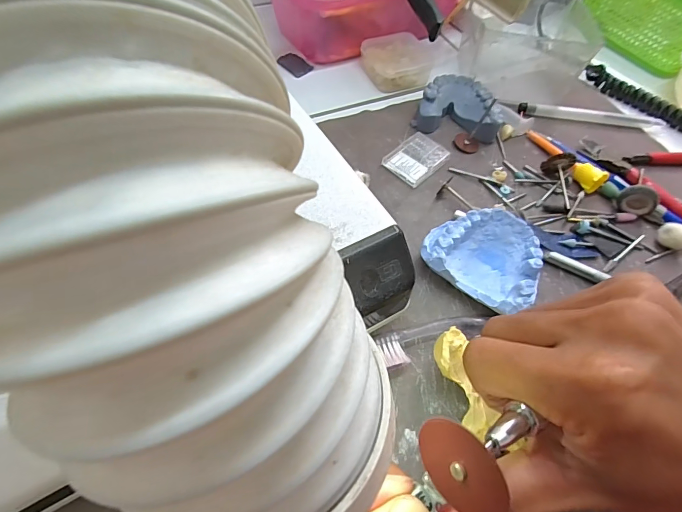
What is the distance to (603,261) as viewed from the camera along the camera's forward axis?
0.262 meters

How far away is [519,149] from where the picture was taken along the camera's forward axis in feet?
1.042

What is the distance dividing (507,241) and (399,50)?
22.2cm

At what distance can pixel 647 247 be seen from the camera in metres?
0.271

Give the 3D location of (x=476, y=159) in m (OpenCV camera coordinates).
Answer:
(0.108, -0.077, 0.307)

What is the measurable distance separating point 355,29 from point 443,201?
198 mm

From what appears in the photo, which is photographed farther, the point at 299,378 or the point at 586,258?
the point at 586,258

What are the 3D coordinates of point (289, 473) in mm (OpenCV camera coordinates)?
(-8, 36, 63)

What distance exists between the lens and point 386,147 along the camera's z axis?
0.310 metres

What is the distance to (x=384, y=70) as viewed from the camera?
339 mm

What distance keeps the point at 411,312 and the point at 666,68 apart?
0.378 m

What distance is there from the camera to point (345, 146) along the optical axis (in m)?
0.307

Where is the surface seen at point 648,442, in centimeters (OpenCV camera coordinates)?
(9.3, 5.6, 11.7)

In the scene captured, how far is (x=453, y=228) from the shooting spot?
0.782 feet

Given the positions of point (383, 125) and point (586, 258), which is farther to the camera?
point (383, 125)

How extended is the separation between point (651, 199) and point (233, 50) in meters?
0.319

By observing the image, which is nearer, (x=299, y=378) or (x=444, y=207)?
(x=299, y=378)

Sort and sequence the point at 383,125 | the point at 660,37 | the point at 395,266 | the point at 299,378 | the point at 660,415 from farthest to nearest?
1. the point at 660,37
2. the point at 383,125
3. the point at 395,266
4. the point at 660,415
5. the point at 299,378

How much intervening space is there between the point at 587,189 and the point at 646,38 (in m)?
0.222

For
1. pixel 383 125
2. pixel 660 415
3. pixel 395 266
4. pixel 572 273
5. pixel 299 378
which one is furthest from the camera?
pixel 383 125

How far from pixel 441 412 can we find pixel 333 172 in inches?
5.47

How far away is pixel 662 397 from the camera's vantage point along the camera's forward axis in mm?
117

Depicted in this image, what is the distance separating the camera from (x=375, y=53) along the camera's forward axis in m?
0.351
